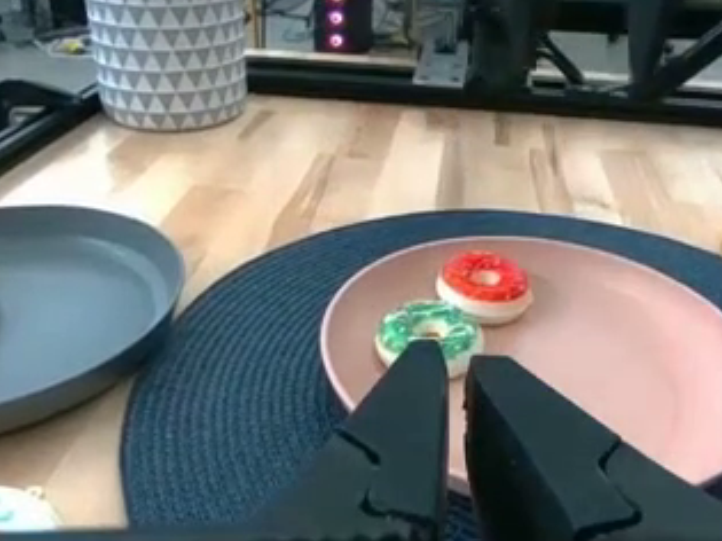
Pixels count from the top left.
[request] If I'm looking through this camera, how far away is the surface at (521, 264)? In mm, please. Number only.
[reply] 421
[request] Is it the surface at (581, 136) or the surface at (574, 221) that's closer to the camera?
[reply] surface at (574, 221)
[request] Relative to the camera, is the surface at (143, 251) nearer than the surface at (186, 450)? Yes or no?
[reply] no
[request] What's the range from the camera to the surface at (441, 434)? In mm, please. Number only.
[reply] 77
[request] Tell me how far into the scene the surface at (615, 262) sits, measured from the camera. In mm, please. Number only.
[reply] 406
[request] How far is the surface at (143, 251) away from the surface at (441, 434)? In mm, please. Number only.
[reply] 399
